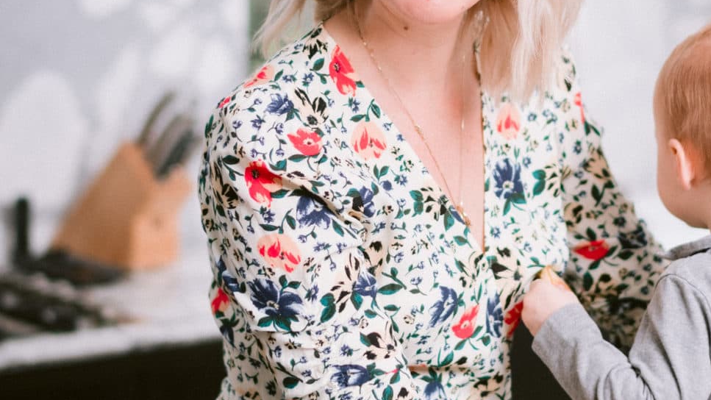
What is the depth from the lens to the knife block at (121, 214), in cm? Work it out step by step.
Edge pixels: (137, 143), (83, 260)
Real size parallel to the image plane ≈ 20.4 cm
Apparent size = √((137 - 83)² + (260 - 143)²) = 129 px
Focal length ≈ 1710 px
Depth = focal length × real size / apparent size = 1710 × 20.4 / 129 = 270.4 cm
